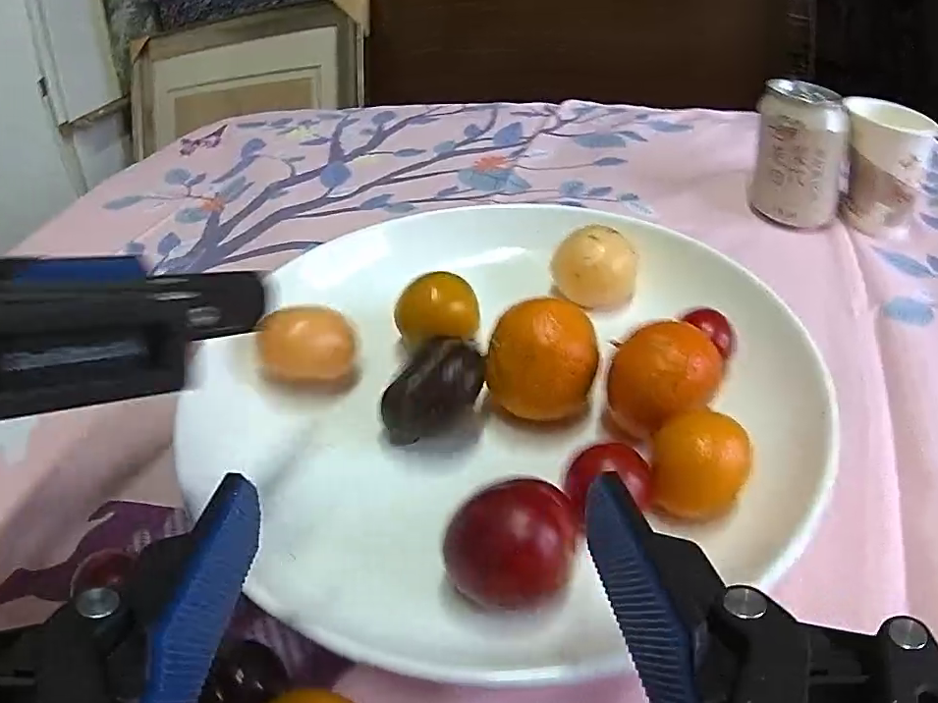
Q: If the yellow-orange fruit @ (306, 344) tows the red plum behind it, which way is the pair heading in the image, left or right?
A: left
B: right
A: A
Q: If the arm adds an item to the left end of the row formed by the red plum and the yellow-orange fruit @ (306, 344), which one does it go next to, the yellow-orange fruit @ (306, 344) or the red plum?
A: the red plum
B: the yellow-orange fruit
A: B
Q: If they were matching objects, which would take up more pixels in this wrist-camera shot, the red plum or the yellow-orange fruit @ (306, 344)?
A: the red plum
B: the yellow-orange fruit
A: A
